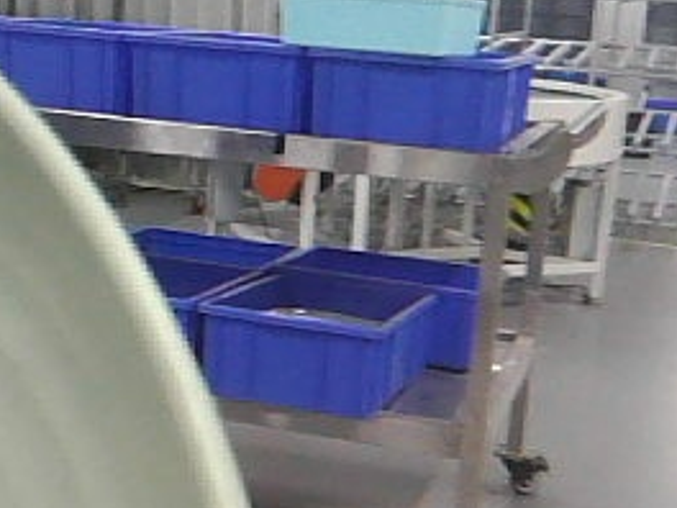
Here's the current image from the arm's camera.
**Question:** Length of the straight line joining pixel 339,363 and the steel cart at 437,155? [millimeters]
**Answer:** 410 millimeters

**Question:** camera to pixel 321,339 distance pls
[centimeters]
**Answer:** 227.4 centimeters

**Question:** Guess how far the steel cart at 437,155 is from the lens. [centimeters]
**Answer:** 217.2 centimeters

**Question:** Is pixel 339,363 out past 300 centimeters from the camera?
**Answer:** no

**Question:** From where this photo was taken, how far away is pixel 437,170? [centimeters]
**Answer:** 218.7 centimeters

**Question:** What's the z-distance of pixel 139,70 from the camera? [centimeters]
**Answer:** 229.7 centimeters

